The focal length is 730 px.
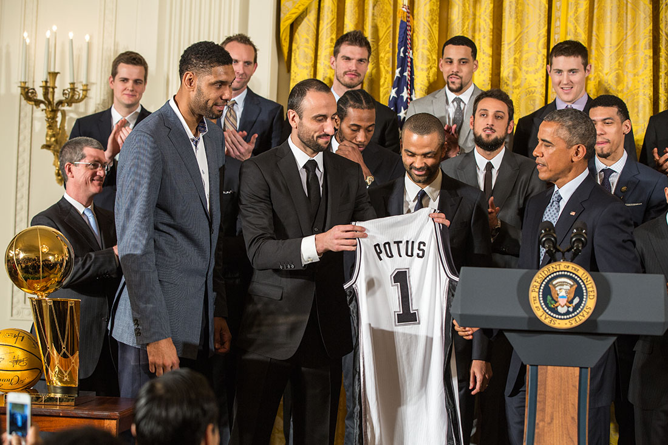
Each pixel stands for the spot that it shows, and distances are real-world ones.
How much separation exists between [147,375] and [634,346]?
254 centimetres

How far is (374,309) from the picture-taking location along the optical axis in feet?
11.3

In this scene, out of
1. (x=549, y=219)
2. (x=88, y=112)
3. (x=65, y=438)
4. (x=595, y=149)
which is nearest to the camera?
(x=65, y=438)

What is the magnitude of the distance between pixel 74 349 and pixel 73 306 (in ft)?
0.56

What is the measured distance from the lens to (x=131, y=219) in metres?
3.01

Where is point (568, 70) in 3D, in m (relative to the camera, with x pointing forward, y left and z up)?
(5.08, -1.63, 1.06)

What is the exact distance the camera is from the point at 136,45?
223 inches

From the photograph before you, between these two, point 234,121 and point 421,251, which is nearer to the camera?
point 421,251

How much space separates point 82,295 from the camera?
12.5ft

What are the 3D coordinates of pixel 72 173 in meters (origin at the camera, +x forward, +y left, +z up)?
(4.12, 1.48, 0.27)

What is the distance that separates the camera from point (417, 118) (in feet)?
12.9

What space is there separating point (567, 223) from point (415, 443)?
1.27 meters

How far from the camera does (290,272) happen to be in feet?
11.3

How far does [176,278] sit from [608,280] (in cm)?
175

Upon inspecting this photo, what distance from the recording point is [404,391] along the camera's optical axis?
11.3 feet

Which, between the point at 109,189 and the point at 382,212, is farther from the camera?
the point at 109,189

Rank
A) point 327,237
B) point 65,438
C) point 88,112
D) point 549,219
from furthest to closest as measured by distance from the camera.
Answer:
1. point 88,112
2. point 549,219
3. point 327,237
4. point 65,438

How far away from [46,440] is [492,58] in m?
5.22

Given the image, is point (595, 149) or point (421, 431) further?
point (595, 149)

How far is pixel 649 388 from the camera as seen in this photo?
3.69 metres

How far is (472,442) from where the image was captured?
14.9 ft

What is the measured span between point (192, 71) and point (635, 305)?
6.78 feet

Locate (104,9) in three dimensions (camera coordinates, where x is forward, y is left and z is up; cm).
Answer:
(571, 180, 167)
